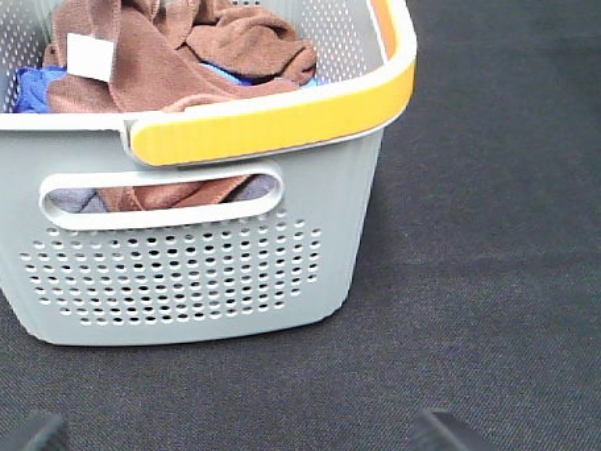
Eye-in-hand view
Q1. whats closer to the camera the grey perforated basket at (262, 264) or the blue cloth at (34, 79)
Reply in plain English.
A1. Between the grey perforated basket at (262, 264) and the blue cloth at (34, 79), the one more in the foreground is the grey perforated basket.

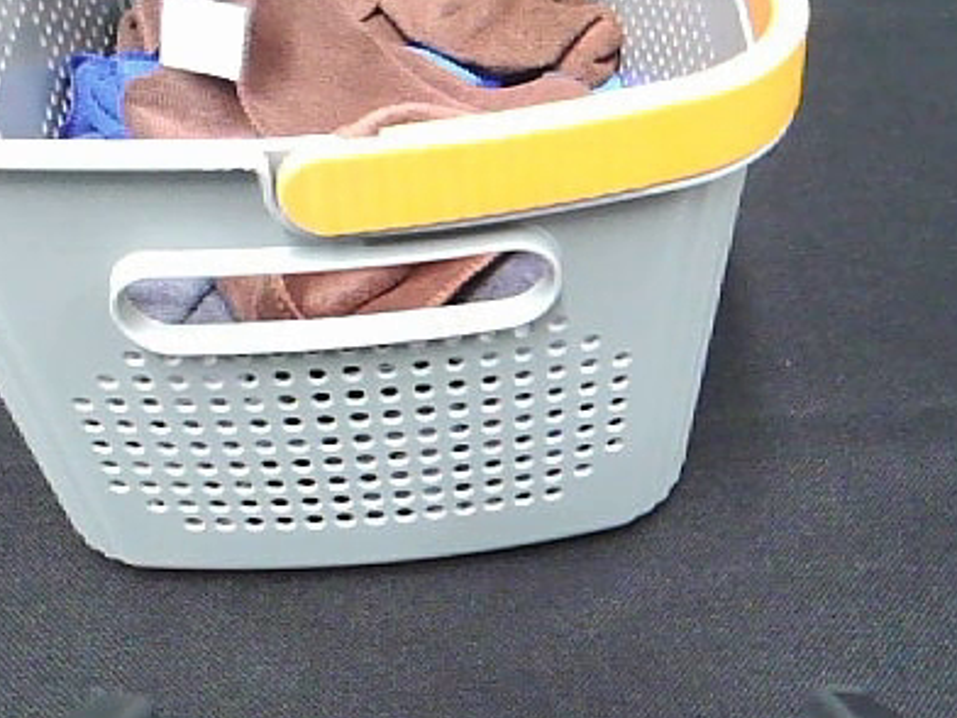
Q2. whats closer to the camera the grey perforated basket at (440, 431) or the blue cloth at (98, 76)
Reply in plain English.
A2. Between the grey perforated basket at (440, 431) and the blue cloth at (98, 76), the one more in the foreground is the grey perforated basket.

